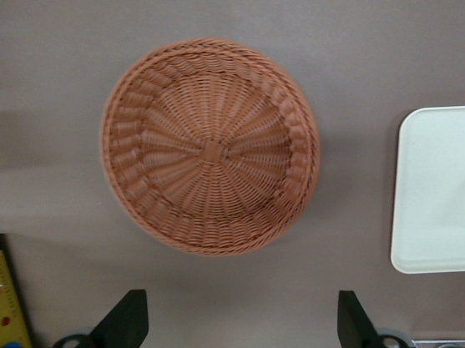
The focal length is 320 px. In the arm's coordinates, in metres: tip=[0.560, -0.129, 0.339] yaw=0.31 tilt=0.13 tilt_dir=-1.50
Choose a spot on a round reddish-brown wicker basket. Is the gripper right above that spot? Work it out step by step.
Round reddish-brown wicker basket: at (210, 138)
Where the gripper would land: (266, 163)
Gap right in the picture ≈ -0.079 m
Gap up in the picture ≈ 0.037 m
Picture right, in the arm's axes = (cos(yaw), sin(yaw)) = (cos(0.31), sin(0.31)) = (0.952, 0.305)
Picture up, in the arm's axes = (-sin(yaw), cos(yaw)) = (-0.305, 0.952)
Move = gap right × picture right + gap up × picture up = -0.079 × (0.952, 0.305) + 0.037 × (-0.305, 0.952) = (-0.086, 0.011) m
Goal = tip + move = (0.560, -0.129) + (-0.086, 0.011) = (0.474, -0.118) m
Distance to move = √((-0.086)² + 0.011²) = 0.087 m
Lined up (within 0.02 m)? 0.087 ≥ 0.02, so no
